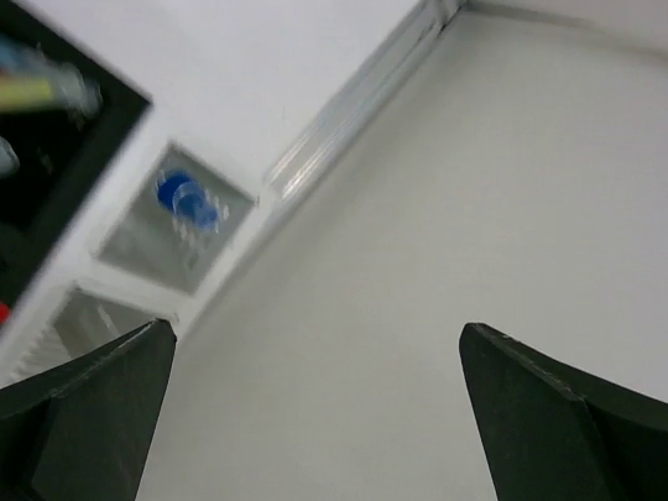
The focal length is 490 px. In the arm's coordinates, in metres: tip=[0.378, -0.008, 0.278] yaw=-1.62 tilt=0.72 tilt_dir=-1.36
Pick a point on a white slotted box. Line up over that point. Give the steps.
White slotted box: at (239, 257)
Where the gripper would land: (116, 159)
Error right in the picture ~ 0.058 m
Error up in the picture ~ -0.091 m
Picture right, in the arm's axes = (cos(yaw), sin(yaw)) = (cos(-1.62), sin(-1.62)) = (-0.049, -0.999)
Picture up, in the arm's axes = (-sin(yaw), cos(yaw)) = (0.999, -0.049)
Move = error right * picture right + error up * picture up = 0.058 * (-0.049, -0.999) + (-0.091) * (0.999, -0.049) = (-0.094, -0.053) m
Goal = tip + move = (0.378, -0.008) + (-0.094, -0.053) = (0.284, -0.061) m
Distance to move = sqrt((-0.094)**2 + (-0.053)**2) = 0.108 m
Lined up to begin with (within 0.02 m)? 0.108 >= 0.02, so no
